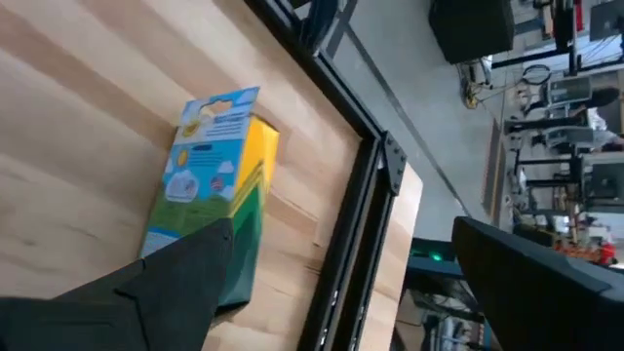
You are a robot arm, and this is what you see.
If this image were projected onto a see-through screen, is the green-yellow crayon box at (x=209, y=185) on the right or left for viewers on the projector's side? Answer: left
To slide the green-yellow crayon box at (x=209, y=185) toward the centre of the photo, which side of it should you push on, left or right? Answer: left
